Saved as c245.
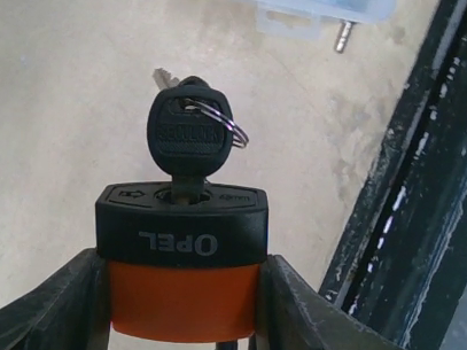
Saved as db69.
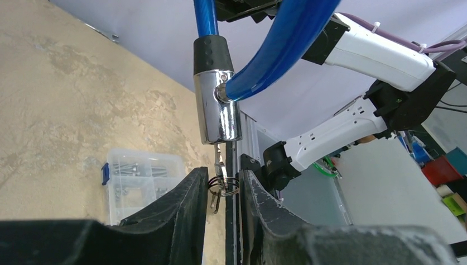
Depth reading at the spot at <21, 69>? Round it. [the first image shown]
That's 0.24 m.
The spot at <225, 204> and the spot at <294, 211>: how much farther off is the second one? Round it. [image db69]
0.15 m.
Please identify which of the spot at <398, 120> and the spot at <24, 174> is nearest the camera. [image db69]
The spot at <24, 174> is closer.
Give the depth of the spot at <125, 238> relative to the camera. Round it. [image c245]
About 0.13 m.
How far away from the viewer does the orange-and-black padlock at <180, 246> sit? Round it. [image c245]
Estimated at 0.12 m.
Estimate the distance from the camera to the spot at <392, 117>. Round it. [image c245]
0.37 m or so.
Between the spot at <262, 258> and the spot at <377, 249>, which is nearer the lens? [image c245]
The spot at <262, 258>, by the look of it.
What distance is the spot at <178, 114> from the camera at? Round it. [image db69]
Approximately 0.61 m.
